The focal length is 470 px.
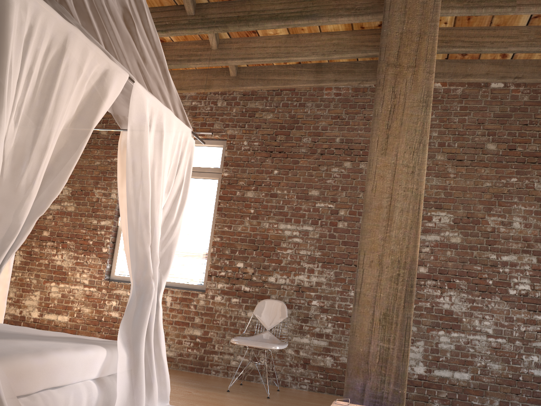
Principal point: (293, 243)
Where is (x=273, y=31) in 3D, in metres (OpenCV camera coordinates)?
(-0.21, -2.13, 4.69)

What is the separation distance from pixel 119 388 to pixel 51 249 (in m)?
3.53

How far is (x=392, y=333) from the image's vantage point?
220cm

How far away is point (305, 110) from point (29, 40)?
3.57m

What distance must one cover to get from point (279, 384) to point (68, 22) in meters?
3.82

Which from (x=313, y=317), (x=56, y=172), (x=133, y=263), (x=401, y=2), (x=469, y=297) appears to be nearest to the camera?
(x=56, y=172)

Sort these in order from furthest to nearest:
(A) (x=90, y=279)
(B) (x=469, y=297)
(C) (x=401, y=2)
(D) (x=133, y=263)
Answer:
(A) (x=90, y=279) > (B) (x=469, y=297) > (D) (x=133, y=263) > (C) (x=401, y=2)

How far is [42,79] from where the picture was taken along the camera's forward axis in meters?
2.09

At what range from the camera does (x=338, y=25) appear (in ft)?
14.8

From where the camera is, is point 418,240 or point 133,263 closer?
point 418,240

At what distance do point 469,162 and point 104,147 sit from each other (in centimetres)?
427

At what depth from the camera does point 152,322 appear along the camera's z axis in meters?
3.19

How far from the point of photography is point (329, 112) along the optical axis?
5196mm

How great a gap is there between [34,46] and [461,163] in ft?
13.1

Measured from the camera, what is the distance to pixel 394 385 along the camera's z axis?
217cm

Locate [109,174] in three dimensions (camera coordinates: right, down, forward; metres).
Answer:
(-2.25, -0.84, 5.70)

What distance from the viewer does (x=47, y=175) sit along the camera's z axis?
2234 mm

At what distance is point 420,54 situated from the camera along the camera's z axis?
2358 mm

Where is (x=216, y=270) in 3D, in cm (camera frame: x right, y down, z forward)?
(-86, 31, 523)

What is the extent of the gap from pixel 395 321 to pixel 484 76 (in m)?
3.67

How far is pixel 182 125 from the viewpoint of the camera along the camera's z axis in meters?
3.33

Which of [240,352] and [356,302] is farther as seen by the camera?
[240,352]

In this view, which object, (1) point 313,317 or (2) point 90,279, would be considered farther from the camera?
(2) point 90,279
